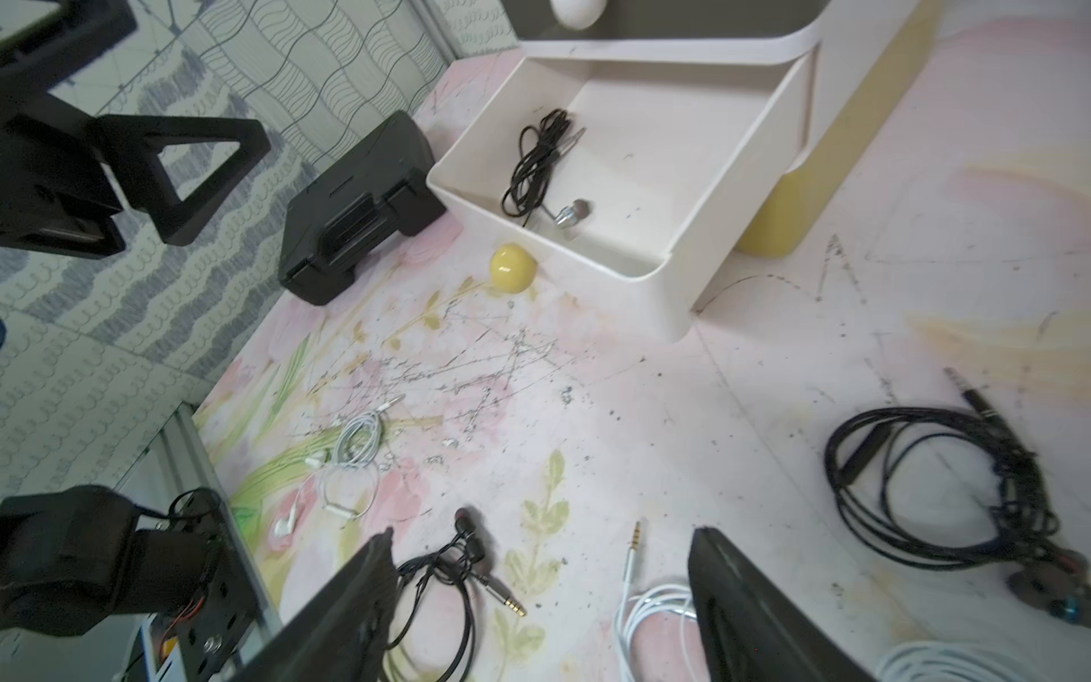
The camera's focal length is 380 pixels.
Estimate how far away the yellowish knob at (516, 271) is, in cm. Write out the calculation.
Actual size ≈ 2.7 cm
Edge pixels: (491, 259), (533, 279)
Apparent size = √((533 - 491)² + (279 - 259)²) = 47 px
Depth = focal length · actual size / apparent size = 380 · 2.7 / 47 = 21.8 cm
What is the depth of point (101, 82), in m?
0.445
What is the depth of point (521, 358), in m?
0.333
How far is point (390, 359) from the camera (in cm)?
41.1
